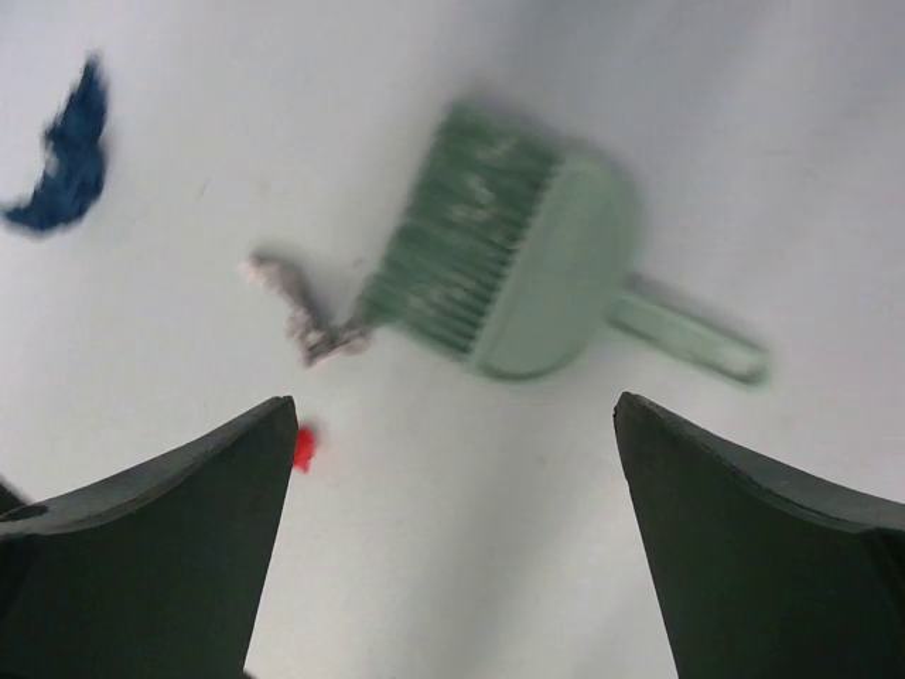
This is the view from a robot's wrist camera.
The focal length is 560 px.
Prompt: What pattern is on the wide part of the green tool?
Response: Parallel ridges or grooves

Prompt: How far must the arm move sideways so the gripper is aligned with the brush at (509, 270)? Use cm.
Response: Right 2.7 centimeters

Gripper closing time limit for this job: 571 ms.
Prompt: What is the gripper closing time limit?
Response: The gripper closing time limit is 571 ms.

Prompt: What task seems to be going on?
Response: Possibly picking up or clearing scattered items

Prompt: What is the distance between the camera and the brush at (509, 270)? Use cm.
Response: 28.0 centimeters

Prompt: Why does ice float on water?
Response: Ice floats because it is less dense than liquid water.

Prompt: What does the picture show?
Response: Two dark gripper fingers are above a pale surface holding a green brush-like tool with a handle, a dark blue piece, a crumpled greyish piece and a small red bit.

